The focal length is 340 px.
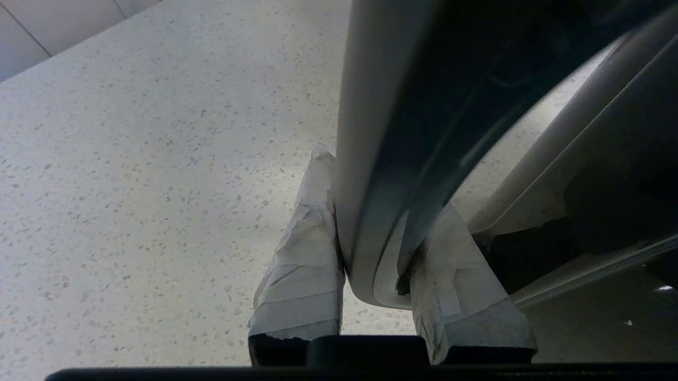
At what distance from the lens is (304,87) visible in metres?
0.259

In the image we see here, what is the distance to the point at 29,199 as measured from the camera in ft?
0.738

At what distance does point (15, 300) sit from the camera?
0.637 ft

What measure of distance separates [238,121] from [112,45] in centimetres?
15.3

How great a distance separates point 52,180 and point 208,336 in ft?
0.530

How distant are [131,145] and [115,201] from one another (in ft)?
0.145

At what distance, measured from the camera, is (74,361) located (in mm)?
179

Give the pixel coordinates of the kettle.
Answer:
(476, 106)

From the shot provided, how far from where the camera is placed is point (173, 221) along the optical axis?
212 mm

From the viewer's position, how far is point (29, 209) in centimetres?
22.1

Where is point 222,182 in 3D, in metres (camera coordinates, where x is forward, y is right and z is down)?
(0.223, -0.078, -0.006)

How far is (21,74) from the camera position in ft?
0.916

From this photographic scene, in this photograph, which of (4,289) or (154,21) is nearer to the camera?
(4,289)

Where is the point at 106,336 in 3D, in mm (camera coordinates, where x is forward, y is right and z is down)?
(183, -128, 79)

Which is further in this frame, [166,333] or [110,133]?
[110,133]

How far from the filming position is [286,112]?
248 millimetres

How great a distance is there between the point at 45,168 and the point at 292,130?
6.89 inches
